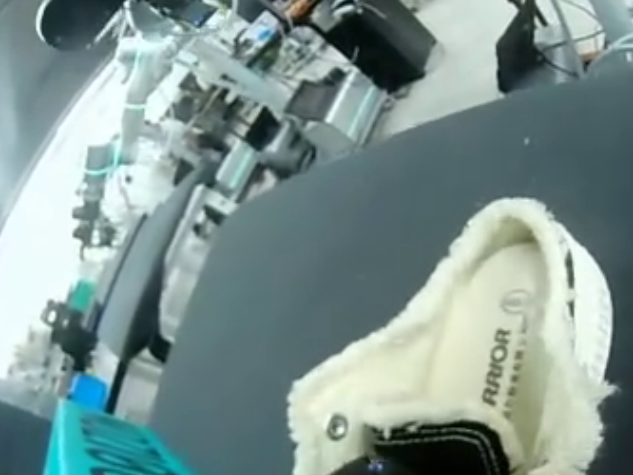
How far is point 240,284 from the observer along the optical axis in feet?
1.643

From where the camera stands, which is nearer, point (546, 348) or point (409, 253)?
point (546, 348)

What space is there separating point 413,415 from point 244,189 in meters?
3.328

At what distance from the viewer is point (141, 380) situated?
46.53 inches

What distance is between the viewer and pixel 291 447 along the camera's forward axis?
270 mm

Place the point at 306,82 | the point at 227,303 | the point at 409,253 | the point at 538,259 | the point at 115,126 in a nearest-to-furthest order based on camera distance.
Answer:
the point at 538,259 < the point at 409,253 < the point at 227,303 < the point at 115,126 < the point at 306,82

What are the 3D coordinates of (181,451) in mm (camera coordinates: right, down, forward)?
(-172, 247, 417)

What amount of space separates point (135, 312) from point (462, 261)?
1162mm

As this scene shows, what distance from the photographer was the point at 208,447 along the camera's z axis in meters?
0.372

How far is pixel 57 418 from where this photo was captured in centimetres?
45.1

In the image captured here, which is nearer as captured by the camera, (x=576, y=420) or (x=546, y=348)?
(x=576, y=420)

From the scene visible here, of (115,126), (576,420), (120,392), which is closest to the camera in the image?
(576,420)

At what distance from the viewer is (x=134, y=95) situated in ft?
4.206

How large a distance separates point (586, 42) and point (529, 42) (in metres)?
0.266

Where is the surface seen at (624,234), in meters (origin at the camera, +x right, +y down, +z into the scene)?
(0.152, -0.009, 0.160)

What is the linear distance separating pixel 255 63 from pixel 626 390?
2.463 meters

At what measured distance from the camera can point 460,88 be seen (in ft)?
5.716

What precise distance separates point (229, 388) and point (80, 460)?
6.96 inches

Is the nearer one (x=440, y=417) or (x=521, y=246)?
(x=440, y=417)

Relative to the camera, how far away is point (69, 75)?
4526 millimetres

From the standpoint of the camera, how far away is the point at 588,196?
0.188 metres

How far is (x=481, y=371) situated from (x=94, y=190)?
1.452 m

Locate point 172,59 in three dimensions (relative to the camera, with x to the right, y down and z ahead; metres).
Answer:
(-0.690, -0.858, 1.684)
